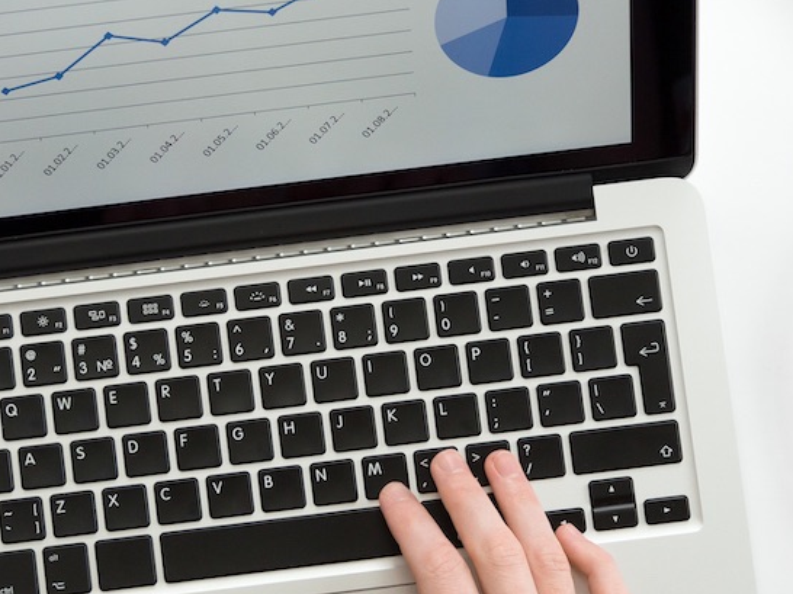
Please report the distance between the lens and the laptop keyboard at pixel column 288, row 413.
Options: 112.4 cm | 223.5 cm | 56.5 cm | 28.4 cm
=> 56.5 cm
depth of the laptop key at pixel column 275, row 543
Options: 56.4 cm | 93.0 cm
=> 56.4 cm
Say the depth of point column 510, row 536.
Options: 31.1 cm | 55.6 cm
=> 55.6 cm
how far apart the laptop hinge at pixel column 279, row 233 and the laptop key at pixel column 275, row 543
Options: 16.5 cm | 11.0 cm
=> 11.0 cm
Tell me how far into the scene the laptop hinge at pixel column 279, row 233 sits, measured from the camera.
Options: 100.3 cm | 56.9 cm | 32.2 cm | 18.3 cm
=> 56.9 cm
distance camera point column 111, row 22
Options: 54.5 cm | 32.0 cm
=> 54.5 cm
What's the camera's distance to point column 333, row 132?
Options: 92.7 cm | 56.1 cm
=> 56.1 cm
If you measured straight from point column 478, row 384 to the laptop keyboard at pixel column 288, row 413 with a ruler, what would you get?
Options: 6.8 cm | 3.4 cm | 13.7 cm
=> 6.8 cm
